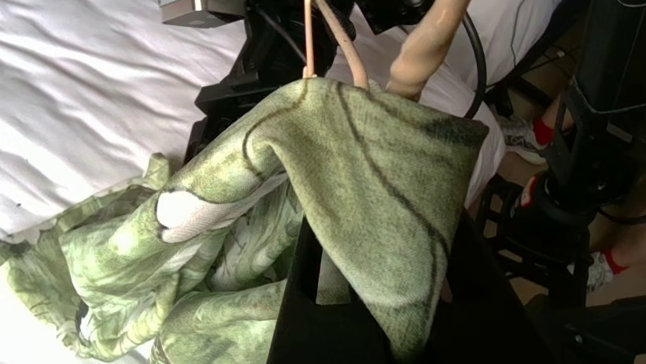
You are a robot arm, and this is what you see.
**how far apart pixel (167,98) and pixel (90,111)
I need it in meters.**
Estimated: 0.080 m.

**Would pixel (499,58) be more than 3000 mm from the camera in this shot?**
no

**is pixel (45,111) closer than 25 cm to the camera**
no

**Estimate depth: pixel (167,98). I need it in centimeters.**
It's 54.4 cm away.

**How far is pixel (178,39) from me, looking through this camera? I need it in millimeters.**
I'd say 589 mm.

